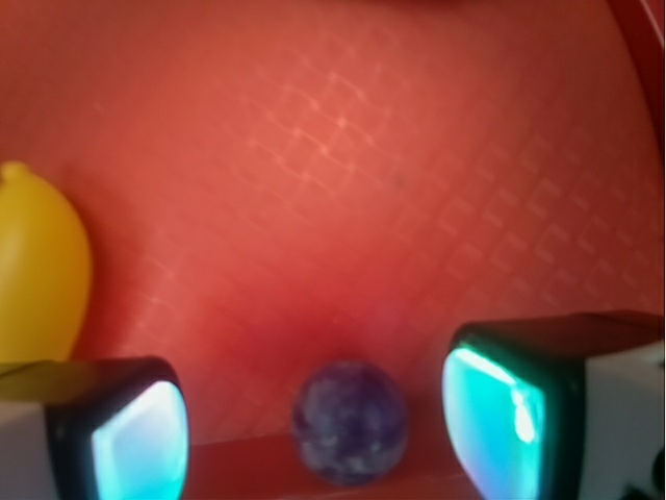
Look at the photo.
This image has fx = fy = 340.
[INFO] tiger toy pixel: Not in frame
[INFO] purple ball pixel: 349,435
